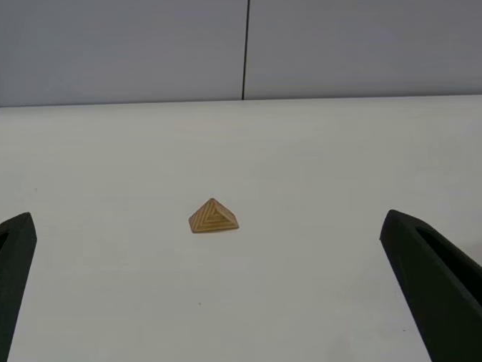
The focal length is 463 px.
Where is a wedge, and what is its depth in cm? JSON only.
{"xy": [213, 217], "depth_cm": 46.0}
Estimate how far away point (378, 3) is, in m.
0.63
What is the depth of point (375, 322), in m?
0.37
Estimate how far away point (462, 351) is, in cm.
9.0
